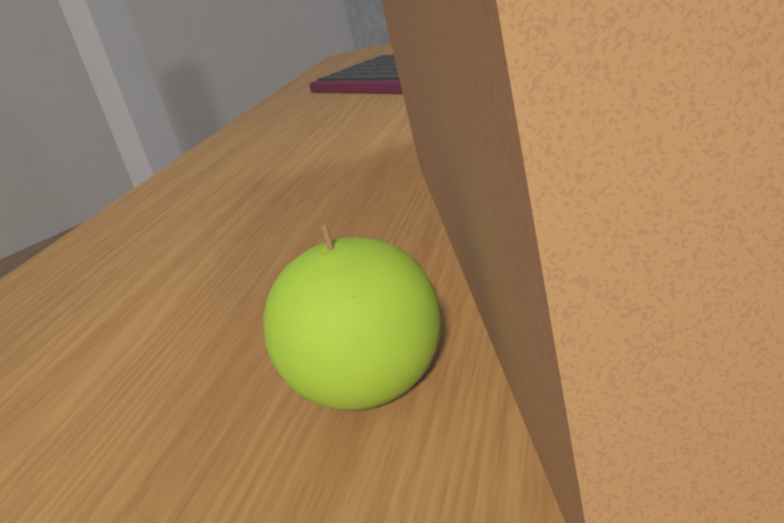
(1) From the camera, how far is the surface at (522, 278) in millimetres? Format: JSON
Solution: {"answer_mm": 171}
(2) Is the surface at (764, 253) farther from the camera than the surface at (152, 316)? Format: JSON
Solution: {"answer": false}
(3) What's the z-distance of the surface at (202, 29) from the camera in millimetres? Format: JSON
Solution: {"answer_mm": 3680}
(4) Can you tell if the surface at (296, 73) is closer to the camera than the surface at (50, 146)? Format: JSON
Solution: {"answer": false}
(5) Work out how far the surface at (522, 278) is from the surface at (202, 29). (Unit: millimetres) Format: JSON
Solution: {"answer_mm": 3837}
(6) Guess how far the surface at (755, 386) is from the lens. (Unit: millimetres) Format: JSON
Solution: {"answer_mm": 158}
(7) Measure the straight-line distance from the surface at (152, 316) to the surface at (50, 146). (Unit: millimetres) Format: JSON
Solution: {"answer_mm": 3198}
